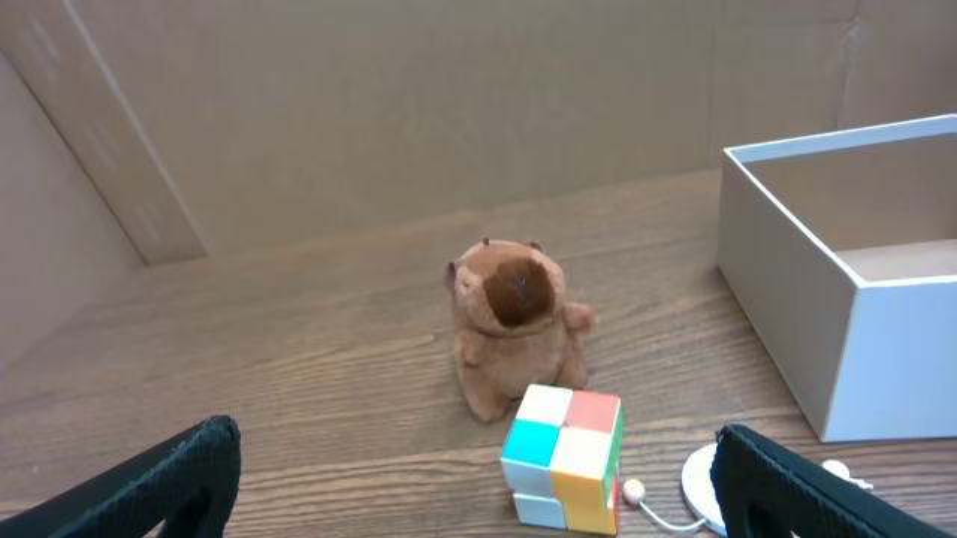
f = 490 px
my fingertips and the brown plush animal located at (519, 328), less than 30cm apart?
yes
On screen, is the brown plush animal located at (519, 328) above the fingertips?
Yes.
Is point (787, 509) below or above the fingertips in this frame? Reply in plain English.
Point (787, 509) appears below the fingertips in the frame.
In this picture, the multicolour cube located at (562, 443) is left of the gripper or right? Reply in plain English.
To grasp the multicolour cube located at (562, 443), the jaws have to slide right.
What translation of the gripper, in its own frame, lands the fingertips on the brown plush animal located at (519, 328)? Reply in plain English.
In the gripper's own frame, the offset from the fingertips to the brown plush animal located at (519, 328) is 2cm to the right, 8cm down and 16cm forward.
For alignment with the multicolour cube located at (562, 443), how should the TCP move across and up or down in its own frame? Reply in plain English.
The in-plane displacement from the gripper axis to the multicolour cube located at (562, 443) amounts to 4cm to the right and 10cm down.
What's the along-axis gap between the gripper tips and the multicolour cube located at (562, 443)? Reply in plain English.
Along where the gripper points, the separation between its tips and the multicolour cube located at (562, 443) is 10cm.
